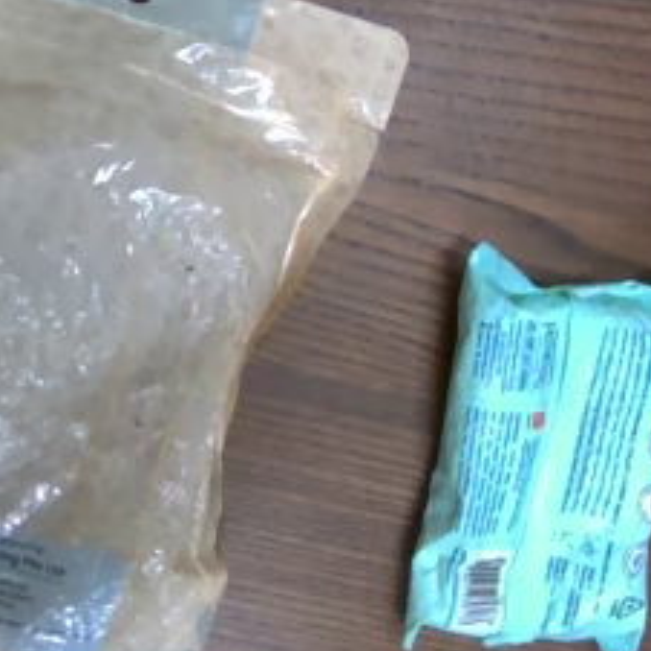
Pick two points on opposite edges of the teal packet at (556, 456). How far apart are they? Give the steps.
Actual size ~ 11.5 cm
Edge pixels: (523, 641), (587, 287)
Size in pixels = sqrt((587 - 523)**2 + (641 - 287)**2) = 360 px
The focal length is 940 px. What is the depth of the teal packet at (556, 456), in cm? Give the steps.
Depth = focal length * actual size / size in pixels = 940 * 11.5 / 360 = 30.0 cm
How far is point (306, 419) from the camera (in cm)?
29.4
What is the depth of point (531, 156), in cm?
29.7
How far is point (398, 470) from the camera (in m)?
0.299
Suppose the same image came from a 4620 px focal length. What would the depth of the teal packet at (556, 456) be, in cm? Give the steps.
Depth = focal length * actual size / size in pixels = 4620 * 11.5 / 360 = 147.6 cm
